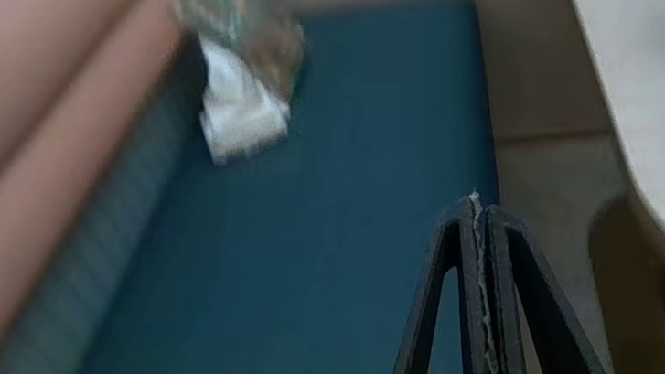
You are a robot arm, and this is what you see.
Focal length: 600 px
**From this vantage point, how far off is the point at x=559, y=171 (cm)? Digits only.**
132.8

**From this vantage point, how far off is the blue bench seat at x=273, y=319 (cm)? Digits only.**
71.1

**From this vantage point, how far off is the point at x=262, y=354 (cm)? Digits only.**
67.4

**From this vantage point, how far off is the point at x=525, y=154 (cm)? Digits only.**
140.8

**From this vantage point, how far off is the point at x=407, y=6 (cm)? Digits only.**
128.7

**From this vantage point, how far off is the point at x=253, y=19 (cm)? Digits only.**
105.9

